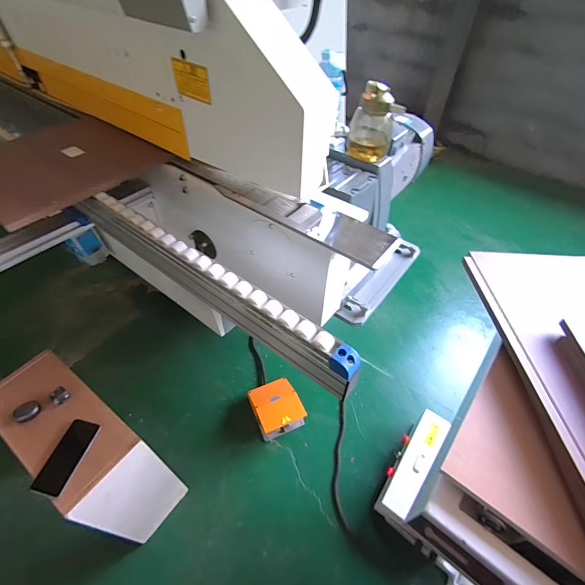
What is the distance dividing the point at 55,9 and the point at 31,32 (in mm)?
124

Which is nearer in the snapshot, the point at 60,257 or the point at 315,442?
the point at 315,442

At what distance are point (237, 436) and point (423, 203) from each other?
173.0cm

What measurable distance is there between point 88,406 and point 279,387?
0.69 meters

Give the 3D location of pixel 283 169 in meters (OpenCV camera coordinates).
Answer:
(-0.020, -0.271, 0.746)

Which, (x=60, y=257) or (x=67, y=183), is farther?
(x=60, y=257)

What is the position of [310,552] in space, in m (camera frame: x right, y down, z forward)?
(0.060, 0.850, 1.105)

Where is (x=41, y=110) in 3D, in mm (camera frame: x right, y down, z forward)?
(-1078, -783, 1452)

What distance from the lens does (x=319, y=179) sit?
77.9 cm

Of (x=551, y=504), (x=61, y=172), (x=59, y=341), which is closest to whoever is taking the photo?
(x=551, y=504)

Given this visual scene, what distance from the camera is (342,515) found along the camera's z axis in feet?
3.83

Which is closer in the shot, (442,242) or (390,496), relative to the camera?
(390,496)

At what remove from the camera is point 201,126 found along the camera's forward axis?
0.83 m

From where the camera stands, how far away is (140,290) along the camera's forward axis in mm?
1842

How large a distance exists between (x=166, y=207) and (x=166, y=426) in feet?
2.82

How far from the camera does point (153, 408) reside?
56.92 inches

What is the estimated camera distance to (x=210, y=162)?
0.90m

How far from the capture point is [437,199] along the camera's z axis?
210.1 cm

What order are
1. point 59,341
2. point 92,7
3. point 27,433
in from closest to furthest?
point 27,433 → point 92,7 → point 59,341

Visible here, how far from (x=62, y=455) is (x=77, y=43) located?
1.45m

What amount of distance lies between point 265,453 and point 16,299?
56.25 inches

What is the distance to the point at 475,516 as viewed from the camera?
0.57m

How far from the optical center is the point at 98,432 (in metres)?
0.83
